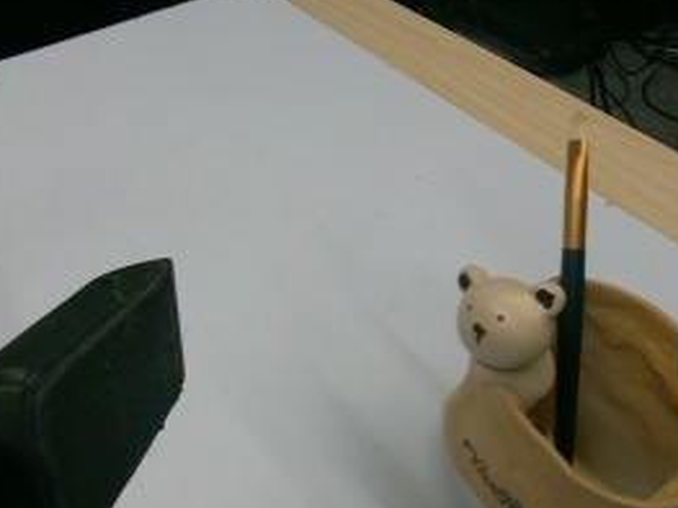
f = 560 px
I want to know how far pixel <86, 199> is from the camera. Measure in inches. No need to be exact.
14 inches.

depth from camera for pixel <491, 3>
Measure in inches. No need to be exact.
61 inches.

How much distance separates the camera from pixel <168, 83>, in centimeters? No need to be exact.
43 centimeters.

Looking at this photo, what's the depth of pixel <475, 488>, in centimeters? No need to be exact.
20 centimeters.

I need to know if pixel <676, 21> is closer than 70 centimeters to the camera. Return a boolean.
False

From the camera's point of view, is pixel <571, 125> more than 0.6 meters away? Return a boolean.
False

